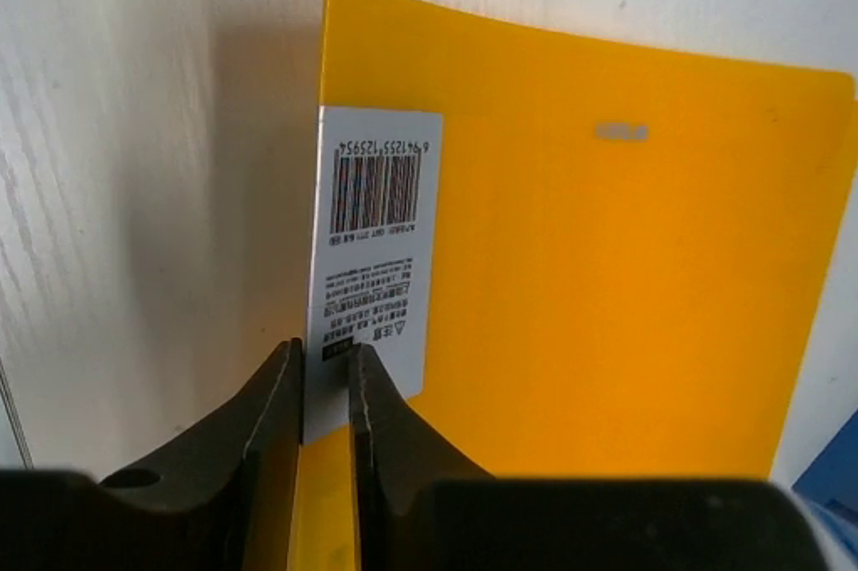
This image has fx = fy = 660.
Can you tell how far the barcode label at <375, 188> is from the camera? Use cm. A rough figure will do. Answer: I'd estimate 14cm.
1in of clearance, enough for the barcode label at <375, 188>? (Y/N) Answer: Y
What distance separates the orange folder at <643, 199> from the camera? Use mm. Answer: Roughly 215mm.
